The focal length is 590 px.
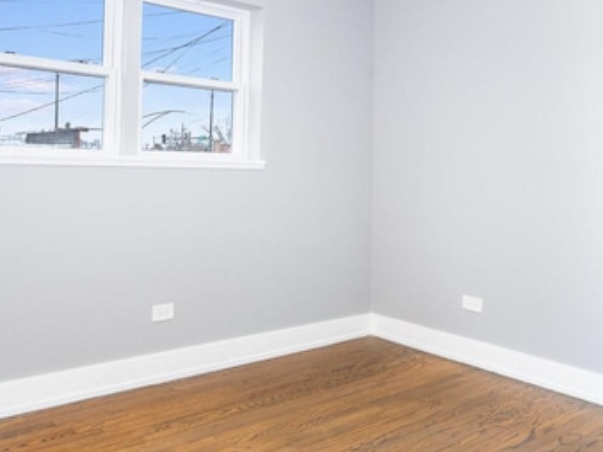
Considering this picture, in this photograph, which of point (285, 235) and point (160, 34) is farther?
point (285, 235)

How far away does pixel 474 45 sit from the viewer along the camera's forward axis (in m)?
3.91

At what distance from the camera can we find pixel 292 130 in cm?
397

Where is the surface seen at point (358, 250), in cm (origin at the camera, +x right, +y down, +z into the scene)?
(40, 16, 449)

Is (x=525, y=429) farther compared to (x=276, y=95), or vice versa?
(x=276, y=95)

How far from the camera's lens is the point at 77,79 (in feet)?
10.1

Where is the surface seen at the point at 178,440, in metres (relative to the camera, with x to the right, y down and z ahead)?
(-0.56, 0.95, 2.73)

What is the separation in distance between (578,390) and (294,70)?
2.52 m

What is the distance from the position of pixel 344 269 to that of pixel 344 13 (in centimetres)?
185

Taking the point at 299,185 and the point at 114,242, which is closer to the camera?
the point at 114,242

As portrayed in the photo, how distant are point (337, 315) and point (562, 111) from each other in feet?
6.53

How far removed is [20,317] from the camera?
285 cm

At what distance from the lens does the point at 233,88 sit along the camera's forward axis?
3782mm

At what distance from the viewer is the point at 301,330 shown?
4.15 metres

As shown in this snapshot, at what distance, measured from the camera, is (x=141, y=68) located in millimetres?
3284

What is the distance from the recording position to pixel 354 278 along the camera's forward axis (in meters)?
4.49

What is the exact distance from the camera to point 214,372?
11.9 ft

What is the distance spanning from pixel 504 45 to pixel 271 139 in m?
1.57

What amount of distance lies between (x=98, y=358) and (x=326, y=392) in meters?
1.26

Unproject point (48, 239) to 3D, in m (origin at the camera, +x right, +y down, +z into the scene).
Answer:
(-1.29, 0.07, 2.92)

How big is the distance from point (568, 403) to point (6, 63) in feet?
11.3
